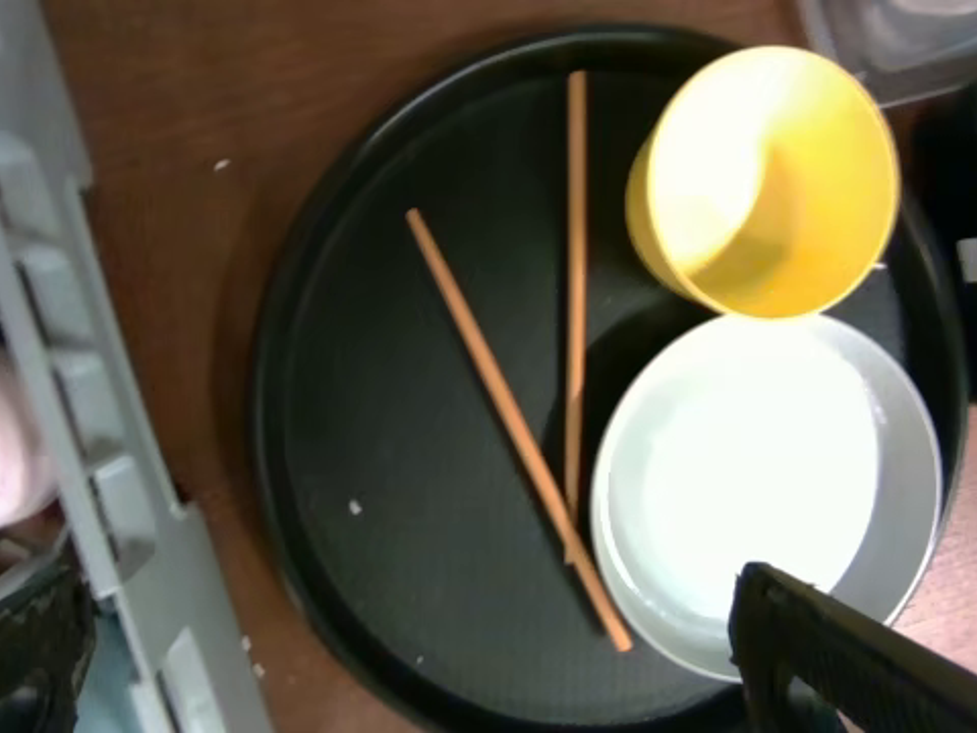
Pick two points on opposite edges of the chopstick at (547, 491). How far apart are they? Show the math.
Actual size ~ 24.2 cm
Opposite edges: (410, 210), (626, 651)
Size in the image = sqrt((626 - 410)**2 + (651 - 210)**2) = 491 px
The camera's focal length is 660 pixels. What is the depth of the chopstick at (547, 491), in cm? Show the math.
Distance = focal length * actual size / size in the image = 660 * 24.2 / 491 = 32.5 cm
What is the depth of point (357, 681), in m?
0.325
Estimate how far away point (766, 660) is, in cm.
8.7
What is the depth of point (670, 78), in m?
0.327
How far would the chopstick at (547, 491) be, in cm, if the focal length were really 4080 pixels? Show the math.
Distance = focal length * actual size / size in the image = 4080 * 24.2 / 491 = 201.1 cm
